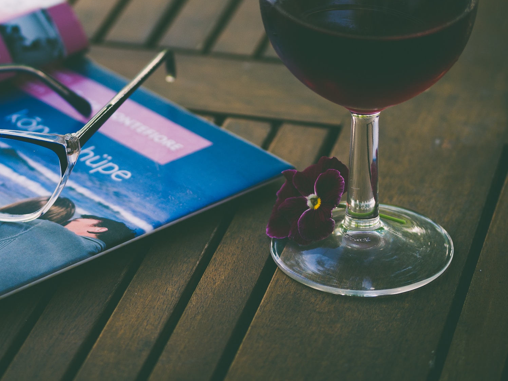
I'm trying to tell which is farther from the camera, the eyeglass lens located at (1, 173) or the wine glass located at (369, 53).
eyeglass lens
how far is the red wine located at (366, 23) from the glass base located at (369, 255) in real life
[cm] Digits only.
9.4
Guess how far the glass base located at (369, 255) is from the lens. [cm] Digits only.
43.3
